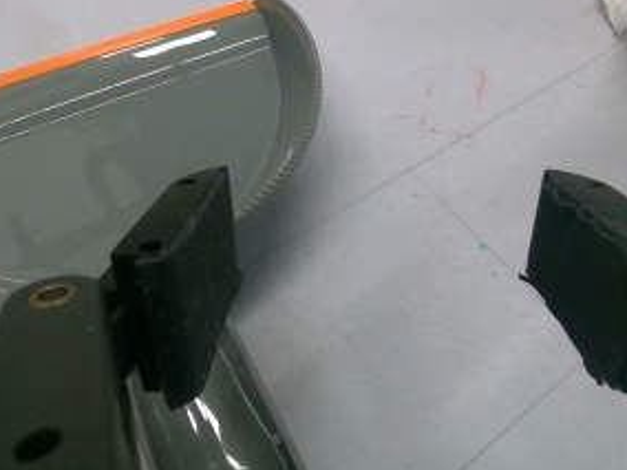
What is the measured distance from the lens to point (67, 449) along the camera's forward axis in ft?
0.170

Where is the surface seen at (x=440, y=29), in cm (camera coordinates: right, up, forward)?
(6.3, 10.2, 23.4)

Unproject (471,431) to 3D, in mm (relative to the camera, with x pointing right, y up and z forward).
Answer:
(47, -59, 137)

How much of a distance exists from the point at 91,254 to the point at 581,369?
171mm

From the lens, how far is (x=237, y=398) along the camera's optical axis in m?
0.145

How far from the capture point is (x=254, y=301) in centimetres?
16.4

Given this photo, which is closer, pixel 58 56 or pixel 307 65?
pixel 307 65

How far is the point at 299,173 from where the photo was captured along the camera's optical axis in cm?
19.3

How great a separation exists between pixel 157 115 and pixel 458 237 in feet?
0.440

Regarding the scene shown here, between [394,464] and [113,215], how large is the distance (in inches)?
5.19

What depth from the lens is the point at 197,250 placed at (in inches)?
3.48

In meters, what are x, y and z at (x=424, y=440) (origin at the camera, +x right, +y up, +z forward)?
(0.033, -0.060, 0.137)

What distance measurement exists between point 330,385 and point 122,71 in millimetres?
166

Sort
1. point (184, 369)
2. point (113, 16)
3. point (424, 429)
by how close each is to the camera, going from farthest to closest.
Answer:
1. point (113, 16)
2. point (424, 429)
3. point (184, 369)

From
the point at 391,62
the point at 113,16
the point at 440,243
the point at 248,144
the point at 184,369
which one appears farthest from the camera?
the point at 113,16

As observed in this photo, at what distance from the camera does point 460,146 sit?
0.195 metres

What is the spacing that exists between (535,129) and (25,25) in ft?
0.807

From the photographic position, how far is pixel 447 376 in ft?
0.481

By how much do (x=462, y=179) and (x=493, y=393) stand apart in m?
0.084

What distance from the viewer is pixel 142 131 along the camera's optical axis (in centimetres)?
20.6

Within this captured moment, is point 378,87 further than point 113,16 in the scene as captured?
No

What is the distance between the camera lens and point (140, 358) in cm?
8.4

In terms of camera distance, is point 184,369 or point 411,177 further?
point 411,177
